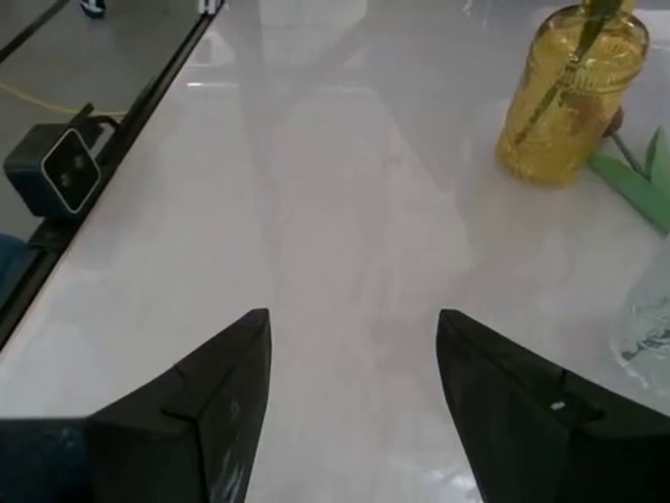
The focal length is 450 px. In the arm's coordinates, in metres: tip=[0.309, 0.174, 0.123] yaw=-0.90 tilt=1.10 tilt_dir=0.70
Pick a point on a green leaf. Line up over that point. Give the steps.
Green leaf: pixel (645, 176)
Going straight down, the gripper lands at: (352, 482)
Gap right in the picture ≈ 0.214 m
Gap up in the picture ≈ 0.193 m
Picture right, in the arm's axes = (cos(yaw), sin(yaw)) = (cos(-0.90), sin(-0.90)) = (0.622, -0.783)
Picture up, in the arm's axes = (-sin(yaw), cos(yaw)) = (0.783, 0.622)
Move = gap right × picture right + gap up × picture up = 0.214 × (0.622, -0.783) + 0.193 × (0.783, 0.622) = (0.284, -0.048) m
Goal = tip + move = (0.309, 0.174) + (0.284, -0.048) = (0.593, 0.126) m
Length of the move = √(0.284² + (-0.048)²) = 0.288 m
Lined up to begin with (within 0.02 m)? 0.288 ≥ 0.02, so no
